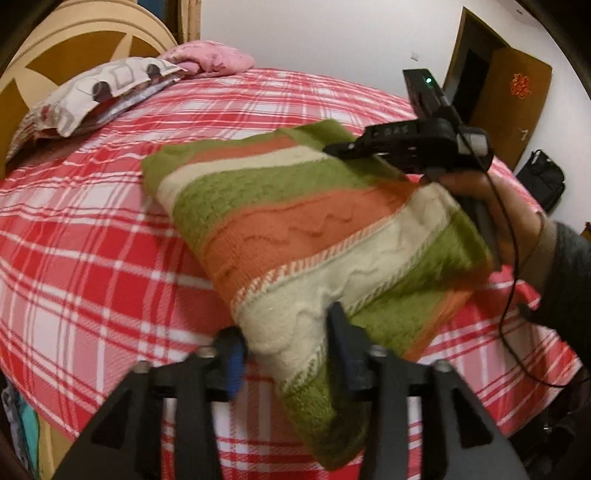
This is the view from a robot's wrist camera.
From where this photo was taken, how far away is the spot at (405, 199), in m? 0.15
distance from the spot at (150, 153) to the spot at (277, 238), in m? 0.26
If I'm looking through this camera, how far away is the spot at (236, 334), in m? 0.09
how far away is the spot at (265, 350) from the camera in this shot
Give it in m. 0.09
Please verify whether the lens is less than 0.06 metres from the spot at (277, 238). True or false? False
Where along the depth axis is the spot at (150, 153), counting from the camera, in m? 0.25
